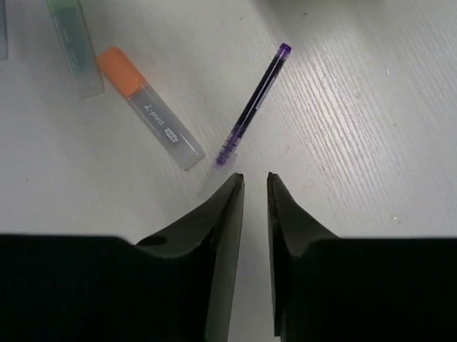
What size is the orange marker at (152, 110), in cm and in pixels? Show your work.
Actual size ≈ 11.5 cm
Edge pixels: (104, 52), (195, 162)
Size in the image = √((195 - 104)² + (162 - 52)²) = 143 px
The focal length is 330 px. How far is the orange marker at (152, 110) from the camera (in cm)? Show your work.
Distance = focal length × actual size / size in the image = 330 × 11.5 / 143 = 26.5 cm
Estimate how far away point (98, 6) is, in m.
0.28
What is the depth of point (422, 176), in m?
0.27
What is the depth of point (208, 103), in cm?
27.4
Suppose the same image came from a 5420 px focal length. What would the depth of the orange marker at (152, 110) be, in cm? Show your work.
Distance = focal length × actual size / size in the image = 5420 × 11.5 / 143 = 435.9 cm
